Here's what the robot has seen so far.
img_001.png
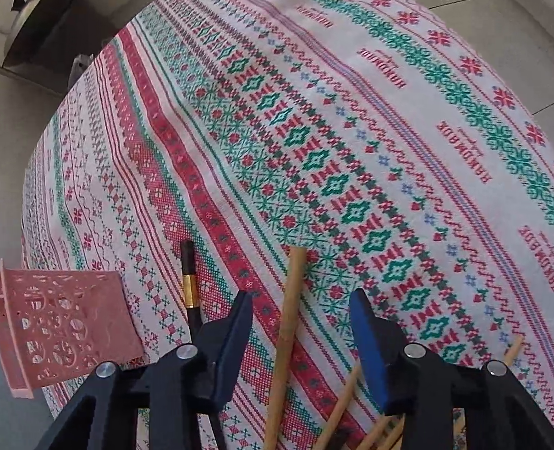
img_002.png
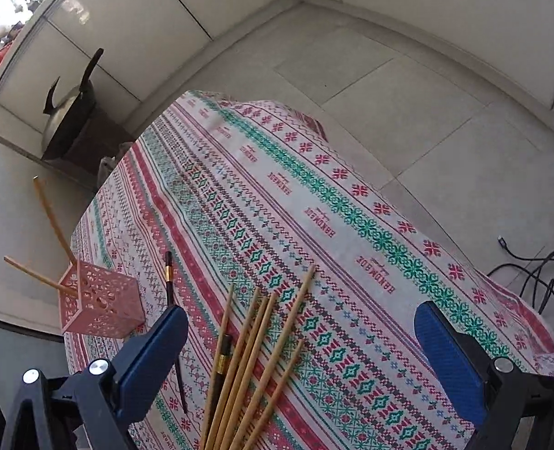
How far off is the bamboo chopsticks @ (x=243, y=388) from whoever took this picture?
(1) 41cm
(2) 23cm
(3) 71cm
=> (2) 23cm
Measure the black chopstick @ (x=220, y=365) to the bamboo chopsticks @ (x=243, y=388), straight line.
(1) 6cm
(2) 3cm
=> (2) 3cm
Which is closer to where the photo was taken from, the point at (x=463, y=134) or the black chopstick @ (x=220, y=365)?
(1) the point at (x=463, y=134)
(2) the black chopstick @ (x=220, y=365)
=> (2) the black chopstick @ (x=220, y=365)
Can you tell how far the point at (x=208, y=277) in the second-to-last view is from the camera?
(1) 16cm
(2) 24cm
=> (1) 16cm
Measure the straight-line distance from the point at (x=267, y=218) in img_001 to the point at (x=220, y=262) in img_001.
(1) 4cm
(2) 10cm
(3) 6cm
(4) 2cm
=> (1) 4cm
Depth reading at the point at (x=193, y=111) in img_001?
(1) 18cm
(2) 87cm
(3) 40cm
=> (1) 18cm
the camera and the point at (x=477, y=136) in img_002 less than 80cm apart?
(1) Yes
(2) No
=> (1) Yes
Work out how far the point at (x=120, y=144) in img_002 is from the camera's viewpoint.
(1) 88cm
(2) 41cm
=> (1) 88cm
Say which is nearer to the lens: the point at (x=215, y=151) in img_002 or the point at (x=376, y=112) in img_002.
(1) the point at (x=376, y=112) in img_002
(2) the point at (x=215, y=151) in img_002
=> (2) the point at (x=215, y=151) in img_002
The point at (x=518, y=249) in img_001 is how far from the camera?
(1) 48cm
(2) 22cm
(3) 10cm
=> (3) 10cm
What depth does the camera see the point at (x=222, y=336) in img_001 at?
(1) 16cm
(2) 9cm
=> (2) 9cm
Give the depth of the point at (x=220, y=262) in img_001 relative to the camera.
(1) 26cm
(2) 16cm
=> (2) 16cm
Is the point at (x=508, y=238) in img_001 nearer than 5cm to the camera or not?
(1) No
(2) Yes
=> (1) No
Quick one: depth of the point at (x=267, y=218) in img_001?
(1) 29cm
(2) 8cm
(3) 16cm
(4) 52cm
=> (3) 16cm
